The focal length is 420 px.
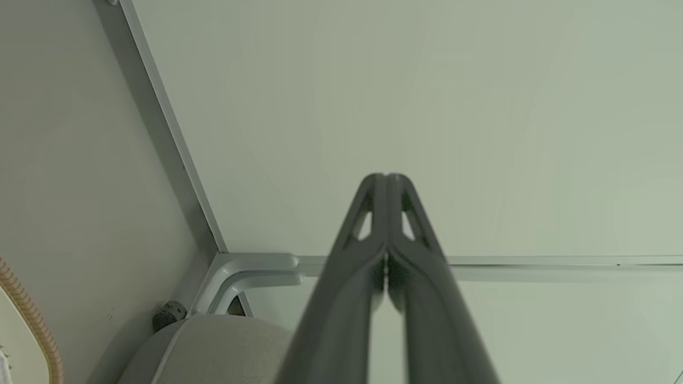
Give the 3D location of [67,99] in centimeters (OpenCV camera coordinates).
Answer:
(-40.2, -13.7, 62.4)

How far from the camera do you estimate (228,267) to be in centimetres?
96.9

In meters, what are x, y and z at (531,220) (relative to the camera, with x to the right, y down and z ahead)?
(0.383, 0.057, 0.810)

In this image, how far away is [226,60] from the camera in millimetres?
675

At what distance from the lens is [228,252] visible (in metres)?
0.976

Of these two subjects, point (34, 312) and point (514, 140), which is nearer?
point (34, 312)

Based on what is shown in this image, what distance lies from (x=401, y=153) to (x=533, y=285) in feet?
1.483

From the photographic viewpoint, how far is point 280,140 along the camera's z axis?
2.497ft

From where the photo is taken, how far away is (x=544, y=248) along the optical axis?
2.805 feet

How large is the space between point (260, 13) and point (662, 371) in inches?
51.69

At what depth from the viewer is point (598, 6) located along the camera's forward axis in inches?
21.18

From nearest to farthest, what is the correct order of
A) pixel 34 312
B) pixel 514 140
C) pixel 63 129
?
pixel 34 312
pixel 63 129
pixel 514 140

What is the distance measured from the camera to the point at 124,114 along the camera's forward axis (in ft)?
2.445

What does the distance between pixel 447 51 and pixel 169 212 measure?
63.4 cm

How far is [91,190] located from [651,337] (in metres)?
1.248

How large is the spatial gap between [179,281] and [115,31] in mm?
512

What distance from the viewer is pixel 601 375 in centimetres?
110.0

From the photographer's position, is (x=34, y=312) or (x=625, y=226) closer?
(x=34, y=312)

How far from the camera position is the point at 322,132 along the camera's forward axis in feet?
2.429

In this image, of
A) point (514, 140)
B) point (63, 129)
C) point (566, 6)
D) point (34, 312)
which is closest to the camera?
point (34, 312)

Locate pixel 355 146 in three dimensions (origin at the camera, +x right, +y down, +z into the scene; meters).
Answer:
(0.028, -0.083, 0.751)

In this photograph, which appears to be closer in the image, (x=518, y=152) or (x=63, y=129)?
(x=63, y=129)

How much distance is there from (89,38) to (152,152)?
23.6 cm
